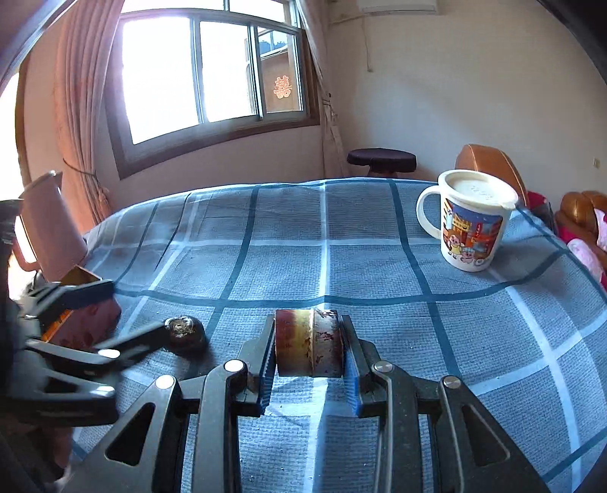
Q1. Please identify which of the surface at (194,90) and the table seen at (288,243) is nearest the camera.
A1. table seen at (288,243)

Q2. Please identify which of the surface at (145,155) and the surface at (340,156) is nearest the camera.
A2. surface at (145,155)

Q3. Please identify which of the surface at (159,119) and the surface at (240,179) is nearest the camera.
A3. surface at (159,119)

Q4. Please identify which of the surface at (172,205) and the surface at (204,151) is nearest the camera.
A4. surface at (172,205)

